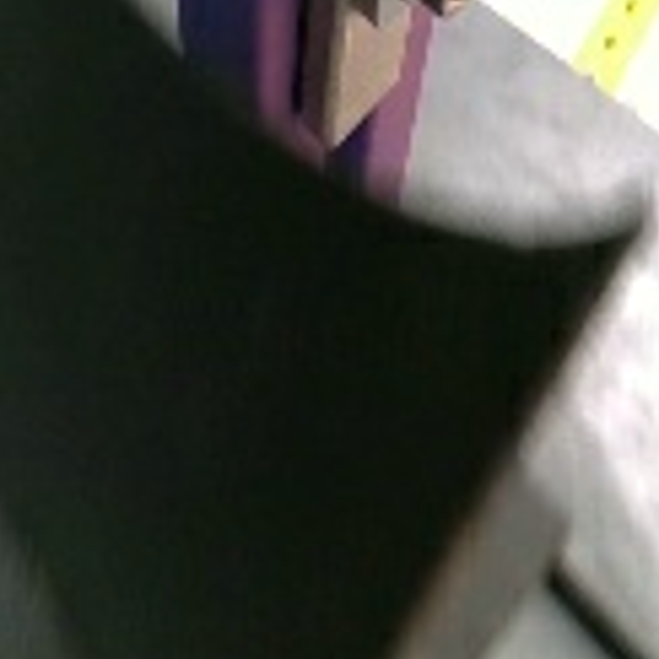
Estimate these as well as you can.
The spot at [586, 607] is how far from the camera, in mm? About 305 mm
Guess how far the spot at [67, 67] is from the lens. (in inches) About 4.8 in
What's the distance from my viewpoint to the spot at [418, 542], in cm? About 9.7 cm
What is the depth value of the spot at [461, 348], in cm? About 9.6 cm
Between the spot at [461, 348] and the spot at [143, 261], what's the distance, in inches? About 1.8 in
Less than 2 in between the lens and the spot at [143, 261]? No
